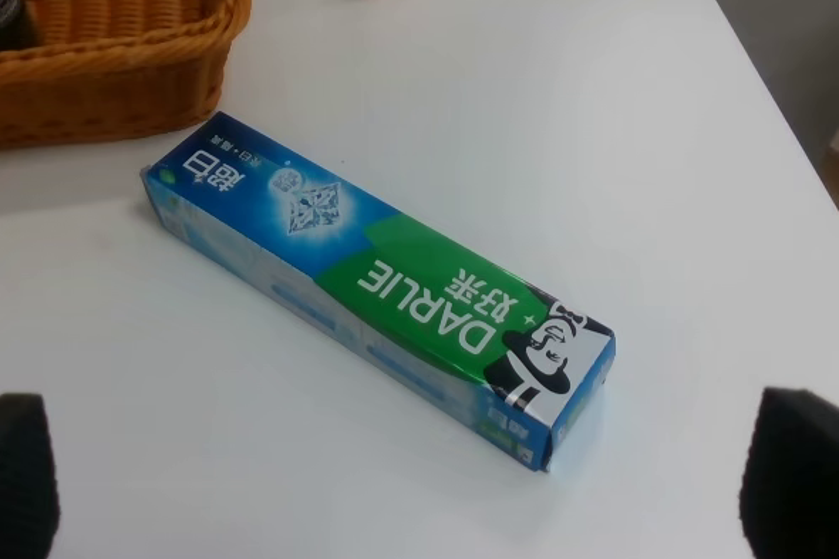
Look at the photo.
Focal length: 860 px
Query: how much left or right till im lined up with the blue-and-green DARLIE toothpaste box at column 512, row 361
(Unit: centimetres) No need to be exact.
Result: 6 cm to the right
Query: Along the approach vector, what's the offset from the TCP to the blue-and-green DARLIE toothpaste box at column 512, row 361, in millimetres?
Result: 212 mm
